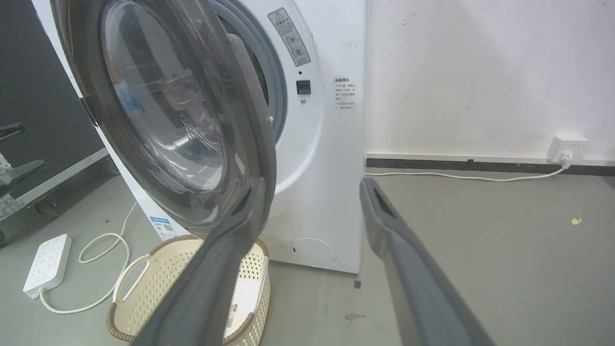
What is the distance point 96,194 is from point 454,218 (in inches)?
60.21

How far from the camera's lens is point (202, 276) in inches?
2.50

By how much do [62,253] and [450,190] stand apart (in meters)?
1.36

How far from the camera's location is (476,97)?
0.77 m

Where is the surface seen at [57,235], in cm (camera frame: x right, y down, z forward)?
(-98.1, 24.8, 87.4)

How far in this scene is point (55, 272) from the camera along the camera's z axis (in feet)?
2.22

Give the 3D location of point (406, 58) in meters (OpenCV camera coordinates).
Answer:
(0.329, -0.372, 0.760)

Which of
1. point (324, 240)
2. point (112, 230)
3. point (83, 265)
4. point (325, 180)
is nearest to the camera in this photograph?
point (325, 180)

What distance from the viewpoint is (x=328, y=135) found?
39.1 centimetres

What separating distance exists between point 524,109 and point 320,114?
2.640 feet

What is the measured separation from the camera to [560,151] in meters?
0.77

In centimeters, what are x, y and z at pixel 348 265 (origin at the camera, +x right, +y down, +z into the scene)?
(10.2, 22.6, 57.2)

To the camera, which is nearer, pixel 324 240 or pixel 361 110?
pixel 361 110

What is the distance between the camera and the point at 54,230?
0.90 metres

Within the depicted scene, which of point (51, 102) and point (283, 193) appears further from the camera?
point (51, 102)

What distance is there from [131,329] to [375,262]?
0.57 metres

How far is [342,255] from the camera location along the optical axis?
55.4 cm

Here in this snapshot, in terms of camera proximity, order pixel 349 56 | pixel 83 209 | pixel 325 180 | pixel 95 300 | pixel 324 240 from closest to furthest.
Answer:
pixel 349 56, pixel 325 180, pixel 324 240, pixel 95 300, pixel 83 209

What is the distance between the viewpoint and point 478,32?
0.67m

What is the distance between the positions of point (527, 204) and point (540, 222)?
0.08 m

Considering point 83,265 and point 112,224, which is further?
point 112,224

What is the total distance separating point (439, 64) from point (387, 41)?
185 mm

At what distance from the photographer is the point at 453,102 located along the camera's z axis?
2.602 feet
